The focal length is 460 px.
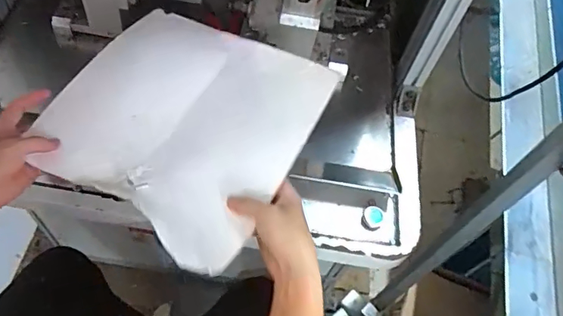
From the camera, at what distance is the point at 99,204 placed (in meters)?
0.594

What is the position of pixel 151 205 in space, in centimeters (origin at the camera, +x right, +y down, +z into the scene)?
(-14.4, 5.1, 50.7)

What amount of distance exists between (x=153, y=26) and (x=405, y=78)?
377 millimetres

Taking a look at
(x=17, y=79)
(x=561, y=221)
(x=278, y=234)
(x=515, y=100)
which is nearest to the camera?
(x=278, y=234)

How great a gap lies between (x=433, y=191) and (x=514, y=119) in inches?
27.27

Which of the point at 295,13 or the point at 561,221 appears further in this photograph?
the point at 561,221

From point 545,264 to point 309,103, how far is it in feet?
1.663

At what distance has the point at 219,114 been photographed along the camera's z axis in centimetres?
55.1

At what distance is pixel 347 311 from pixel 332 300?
66 mm

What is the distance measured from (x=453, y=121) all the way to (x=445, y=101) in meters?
0.097

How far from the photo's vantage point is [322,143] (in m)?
0.714

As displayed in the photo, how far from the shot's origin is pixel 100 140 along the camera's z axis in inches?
20.87

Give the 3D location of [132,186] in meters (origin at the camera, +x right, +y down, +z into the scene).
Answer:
(-0.171, 0.032, 0.521)

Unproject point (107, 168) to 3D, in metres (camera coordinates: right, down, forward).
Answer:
(-0.201, 0.012, 0.522)

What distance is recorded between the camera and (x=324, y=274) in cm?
108.3

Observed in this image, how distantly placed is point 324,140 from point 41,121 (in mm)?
396

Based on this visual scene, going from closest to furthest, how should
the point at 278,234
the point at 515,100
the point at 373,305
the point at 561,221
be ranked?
the point at 278,234
the point at 561,221
the point at 515,100
the point at 373,305

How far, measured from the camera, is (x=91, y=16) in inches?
26.75

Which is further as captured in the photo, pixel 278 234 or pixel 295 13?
pixel 295 13

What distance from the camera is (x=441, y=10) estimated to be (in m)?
0.601

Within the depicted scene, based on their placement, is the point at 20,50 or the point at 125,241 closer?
the point at 20,50

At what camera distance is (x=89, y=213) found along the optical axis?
1.948ft

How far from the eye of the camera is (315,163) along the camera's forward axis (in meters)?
0.703
